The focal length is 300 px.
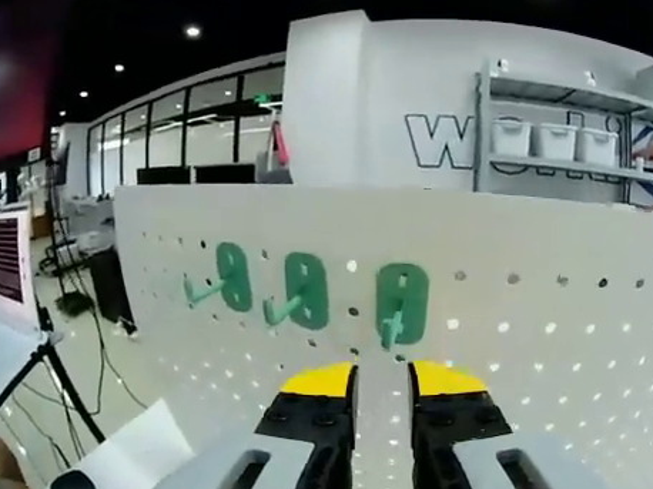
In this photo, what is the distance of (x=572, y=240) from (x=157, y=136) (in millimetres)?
5247

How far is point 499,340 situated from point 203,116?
14.465 ft

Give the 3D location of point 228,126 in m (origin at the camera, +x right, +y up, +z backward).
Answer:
(-1.315, 1.480, -3.553)

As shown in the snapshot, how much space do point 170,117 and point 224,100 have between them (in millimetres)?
1186

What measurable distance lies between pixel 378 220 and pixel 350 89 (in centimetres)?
242.0

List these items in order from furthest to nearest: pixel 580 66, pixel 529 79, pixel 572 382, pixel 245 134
pixel 245 134 → pixel 580 66 → pixel 529 79 → pixel 572 382

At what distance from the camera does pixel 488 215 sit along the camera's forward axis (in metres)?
0.12

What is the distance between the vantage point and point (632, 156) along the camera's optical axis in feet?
4.95

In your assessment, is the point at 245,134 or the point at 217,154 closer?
the point at 245,134

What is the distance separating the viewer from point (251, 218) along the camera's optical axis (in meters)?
0.17

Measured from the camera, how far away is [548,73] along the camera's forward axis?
5.661ft

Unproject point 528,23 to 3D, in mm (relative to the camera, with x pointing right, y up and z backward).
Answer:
(1668, 1947, -1649)

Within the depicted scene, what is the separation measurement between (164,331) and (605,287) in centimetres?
32.2

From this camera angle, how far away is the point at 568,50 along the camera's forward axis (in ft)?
5.16

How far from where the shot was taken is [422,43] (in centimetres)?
211.0

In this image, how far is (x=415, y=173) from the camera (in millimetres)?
2414

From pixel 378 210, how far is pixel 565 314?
0.354ft

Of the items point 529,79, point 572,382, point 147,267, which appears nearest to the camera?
point 572,382

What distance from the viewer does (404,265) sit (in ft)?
0.45

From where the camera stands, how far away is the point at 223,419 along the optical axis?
246 millimetres

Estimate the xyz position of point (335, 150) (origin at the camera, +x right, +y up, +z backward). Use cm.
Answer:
(6.2, 76.1, -236.8)

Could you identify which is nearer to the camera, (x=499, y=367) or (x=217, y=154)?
(x=499, y=367)
